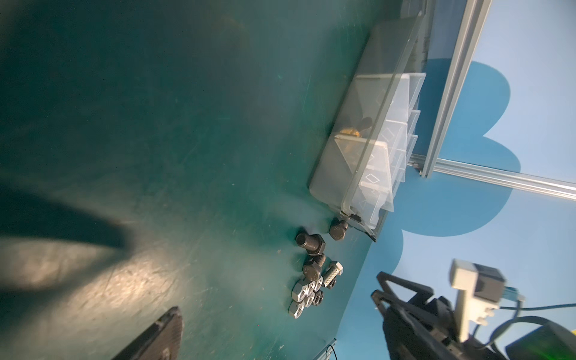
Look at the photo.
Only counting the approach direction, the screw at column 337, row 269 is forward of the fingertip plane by 202 mm.
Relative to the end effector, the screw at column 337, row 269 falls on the right.
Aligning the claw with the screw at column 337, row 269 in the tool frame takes 95 mm right and 199 mm down.
